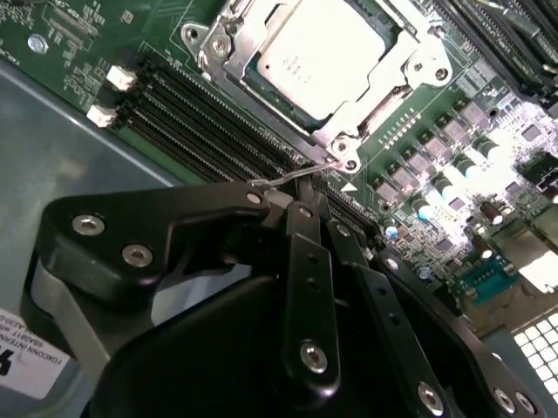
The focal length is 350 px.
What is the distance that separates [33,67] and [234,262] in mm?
136

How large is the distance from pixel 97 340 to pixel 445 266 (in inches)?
7.54

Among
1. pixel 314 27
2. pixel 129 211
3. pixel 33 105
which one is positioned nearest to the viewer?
pixel 129 211

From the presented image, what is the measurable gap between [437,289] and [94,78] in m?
0.219

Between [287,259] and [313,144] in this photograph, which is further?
[313,144]

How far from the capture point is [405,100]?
156 millimetres

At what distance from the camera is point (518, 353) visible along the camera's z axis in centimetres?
17.0

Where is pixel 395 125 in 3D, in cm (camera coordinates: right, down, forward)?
(5.6, -3.8, 16.3)

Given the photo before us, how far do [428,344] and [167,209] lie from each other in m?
0.081

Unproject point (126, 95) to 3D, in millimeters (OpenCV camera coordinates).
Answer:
(-65, -48, 149)

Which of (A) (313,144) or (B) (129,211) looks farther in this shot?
(A) (313,144)

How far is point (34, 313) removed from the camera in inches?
3.05

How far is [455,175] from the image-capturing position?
0.173 m

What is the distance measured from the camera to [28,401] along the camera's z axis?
0.081 meters

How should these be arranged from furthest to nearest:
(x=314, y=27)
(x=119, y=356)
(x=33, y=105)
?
1. (x=33, y=105)
2. (x=314, y=27)
3. (x=119, y=356)

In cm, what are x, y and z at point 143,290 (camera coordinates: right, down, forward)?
(-2.7, 1.7, 6.9)

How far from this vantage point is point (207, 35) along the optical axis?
14.3 cm

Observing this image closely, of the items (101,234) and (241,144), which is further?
(241,144)

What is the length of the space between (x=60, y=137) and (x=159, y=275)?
0.130 metres

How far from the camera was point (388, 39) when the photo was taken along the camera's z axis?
14.0 centimetres

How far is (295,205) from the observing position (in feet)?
0.405

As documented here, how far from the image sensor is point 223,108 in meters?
0.160

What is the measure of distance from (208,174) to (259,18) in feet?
0.252
